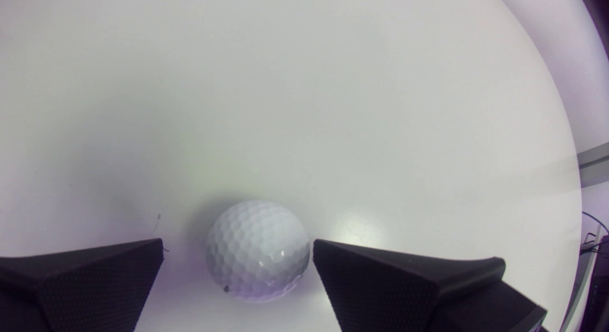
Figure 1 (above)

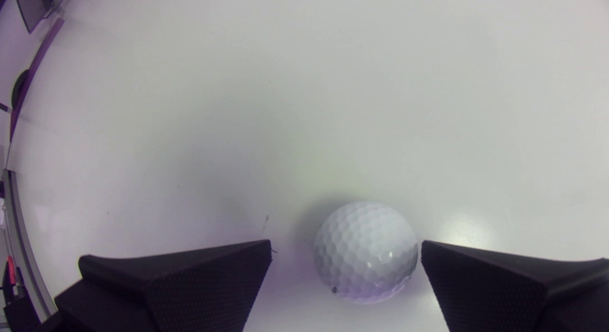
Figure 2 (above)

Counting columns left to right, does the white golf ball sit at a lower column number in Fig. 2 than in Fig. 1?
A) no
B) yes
A)

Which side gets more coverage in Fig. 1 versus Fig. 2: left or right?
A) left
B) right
B)

